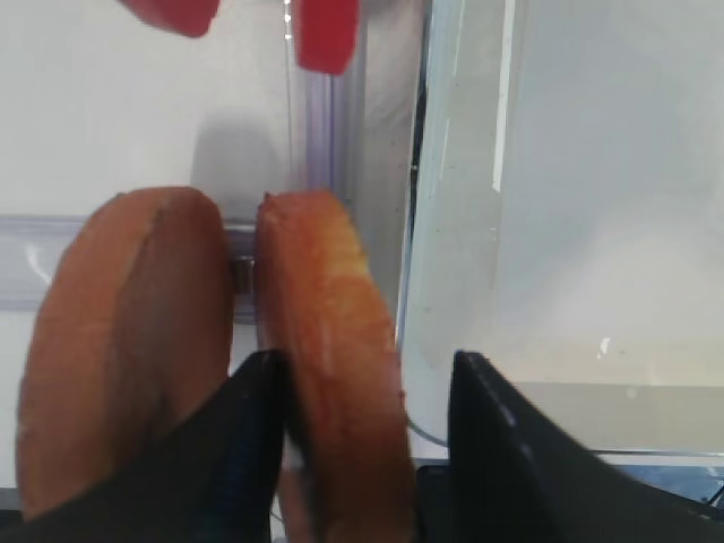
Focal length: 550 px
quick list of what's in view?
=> dark gripper fingers, orange-brown objects, red pieces, clear-edged pale containers or panels
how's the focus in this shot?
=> soft, with blurry gripper fingers
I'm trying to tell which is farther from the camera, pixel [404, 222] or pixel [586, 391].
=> Pixel [586, 391].
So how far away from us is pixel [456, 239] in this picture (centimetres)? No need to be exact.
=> ~18 cm.
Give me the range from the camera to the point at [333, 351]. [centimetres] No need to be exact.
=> ~9 cm.
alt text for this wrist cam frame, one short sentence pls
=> Dark gripper fingers close to an orange-brown object above a pale surface with clear plastic-looking edges.
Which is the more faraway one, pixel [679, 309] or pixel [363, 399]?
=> Pixel [679, 309].
